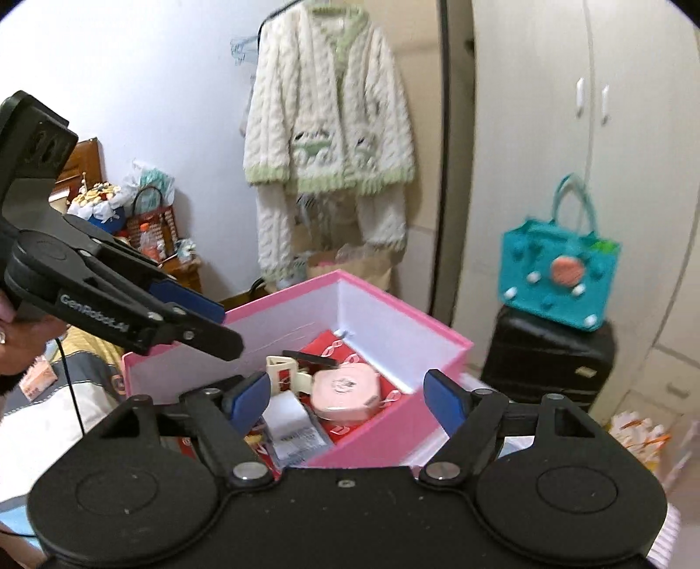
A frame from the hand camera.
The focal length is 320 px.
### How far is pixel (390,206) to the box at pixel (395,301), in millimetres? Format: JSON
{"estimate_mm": 923}

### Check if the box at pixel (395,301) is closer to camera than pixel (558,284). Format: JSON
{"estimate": true}

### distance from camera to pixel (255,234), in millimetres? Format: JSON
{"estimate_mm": 1592}

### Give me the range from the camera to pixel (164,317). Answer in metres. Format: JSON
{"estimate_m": 0.137}

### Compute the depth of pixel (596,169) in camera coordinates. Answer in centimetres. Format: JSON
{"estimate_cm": 60.7}

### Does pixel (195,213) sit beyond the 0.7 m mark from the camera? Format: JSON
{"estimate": true}

